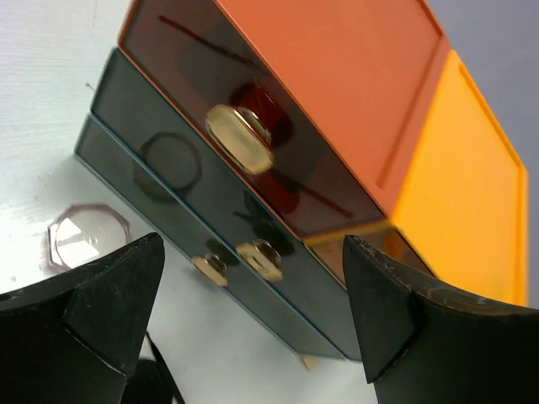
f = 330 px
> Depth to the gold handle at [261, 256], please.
Depth: 0.243 metres.
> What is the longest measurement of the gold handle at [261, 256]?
About 0.036 metres.
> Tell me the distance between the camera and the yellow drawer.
About 0.228 metres.
